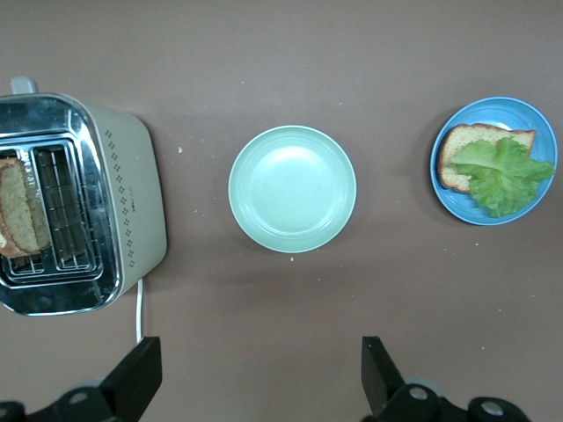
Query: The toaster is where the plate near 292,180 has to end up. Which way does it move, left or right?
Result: left
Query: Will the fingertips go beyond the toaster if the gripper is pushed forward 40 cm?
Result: Yes
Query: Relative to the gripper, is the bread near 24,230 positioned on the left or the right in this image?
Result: left
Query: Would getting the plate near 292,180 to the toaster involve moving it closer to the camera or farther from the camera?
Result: closer
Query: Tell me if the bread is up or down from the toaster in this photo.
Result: down
